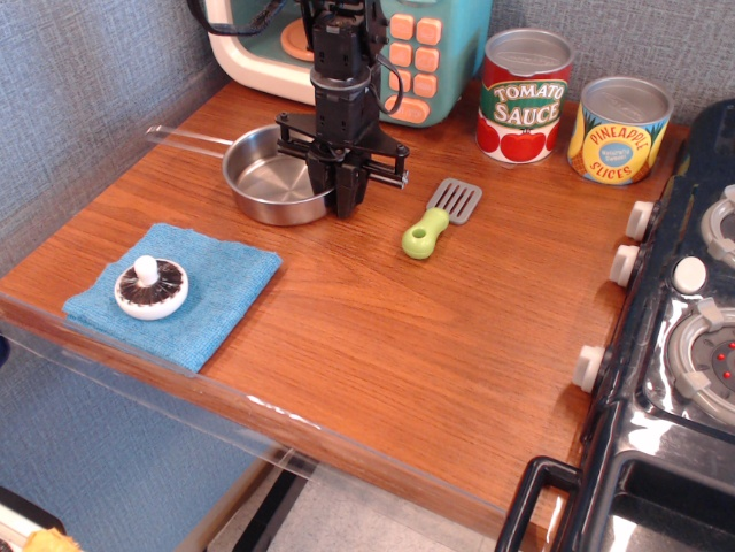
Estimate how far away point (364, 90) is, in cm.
46.6
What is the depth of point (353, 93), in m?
0.45
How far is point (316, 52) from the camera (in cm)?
44.0
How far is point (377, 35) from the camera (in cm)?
44.0
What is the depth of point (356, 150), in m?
0.48
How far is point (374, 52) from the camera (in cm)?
44.4
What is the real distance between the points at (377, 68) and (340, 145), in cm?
5.7
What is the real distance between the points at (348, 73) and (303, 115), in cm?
7.2
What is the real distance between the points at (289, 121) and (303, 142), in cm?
2.0
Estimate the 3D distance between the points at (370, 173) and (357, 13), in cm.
10.6
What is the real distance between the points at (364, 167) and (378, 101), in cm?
4.8
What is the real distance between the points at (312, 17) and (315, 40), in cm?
1.7
